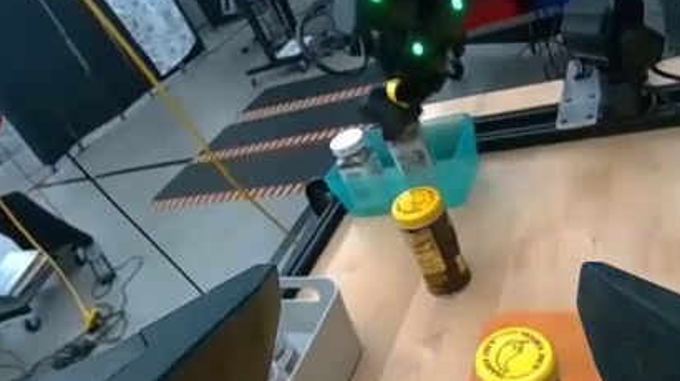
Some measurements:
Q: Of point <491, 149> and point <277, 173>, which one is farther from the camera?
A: Point <277, 173> is further away.
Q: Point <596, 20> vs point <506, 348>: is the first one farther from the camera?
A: yes
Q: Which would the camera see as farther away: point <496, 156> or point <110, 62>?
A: Point <110, 62> is more distant.
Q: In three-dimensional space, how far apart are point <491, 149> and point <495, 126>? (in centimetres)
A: About 4.8 centimetres apart.
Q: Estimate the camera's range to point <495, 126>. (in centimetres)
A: Depth: 75.8 centimetres.
